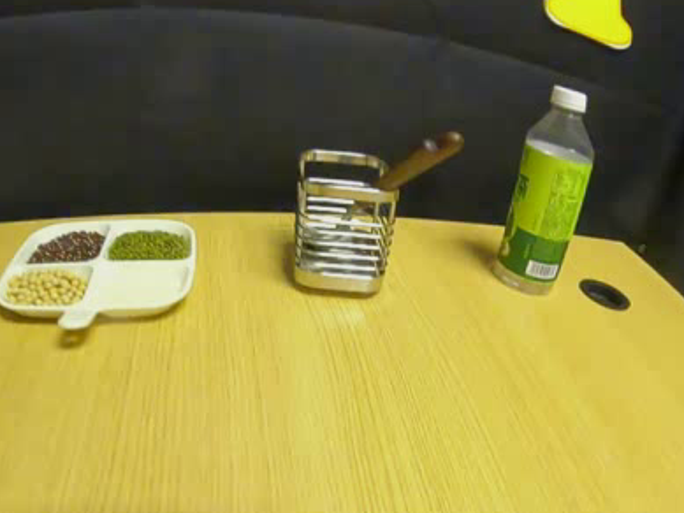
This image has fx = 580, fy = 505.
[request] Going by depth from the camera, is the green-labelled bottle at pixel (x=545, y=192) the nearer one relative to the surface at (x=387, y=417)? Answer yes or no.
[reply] no
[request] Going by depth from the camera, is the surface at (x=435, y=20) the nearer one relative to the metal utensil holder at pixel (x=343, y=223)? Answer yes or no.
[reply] no
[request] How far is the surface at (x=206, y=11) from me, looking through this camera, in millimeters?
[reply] 526 millimeters
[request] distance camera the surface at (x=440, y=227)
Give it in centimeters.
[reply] 62.4 centimeters
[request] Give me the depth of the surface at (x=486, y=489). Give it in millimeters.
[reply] 288 millimeters
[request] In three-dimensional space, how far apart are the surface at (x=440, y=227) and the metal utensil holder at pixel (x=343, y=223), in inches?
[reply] 8.1 inches
